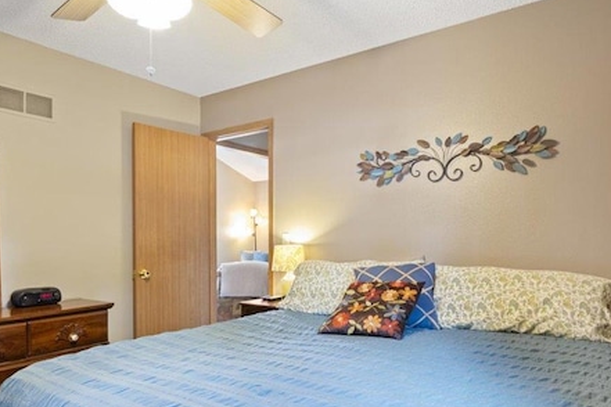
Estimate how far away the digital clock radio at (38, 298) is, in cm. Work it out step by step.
Edge pixels: (9, 300), (61, 294)
Physical size ≈ 34.7 cm
Apparent size = √((61 - 9)² + (300 - 294)²) = 52 px
Focal length ≈ 440 px
Depth = focal length × physical size / apparent size = 440 × 34.7 / 52 = 293.6 cm
